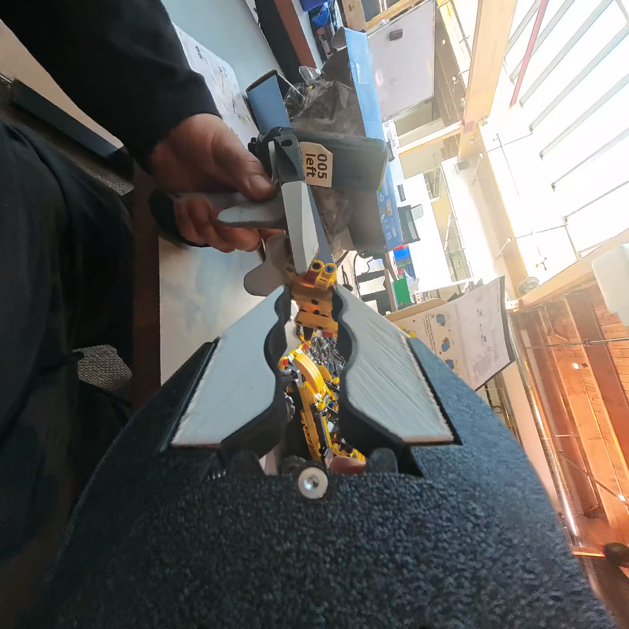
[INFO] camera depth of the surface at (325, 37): 0.716 metres
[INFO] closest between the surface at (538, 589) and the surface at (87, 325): The surface at (538, 589)
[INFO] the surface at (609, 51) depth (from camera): 3.920 metres
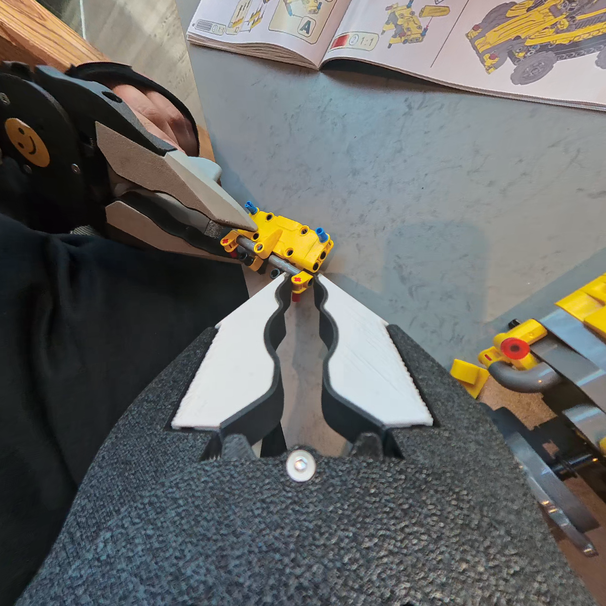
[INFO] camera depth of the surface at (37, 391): 0.171 metres
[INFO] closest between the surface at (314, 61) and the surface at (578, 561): The surface at (578, 561)
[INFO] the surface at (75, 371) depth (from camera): 0.178 metres
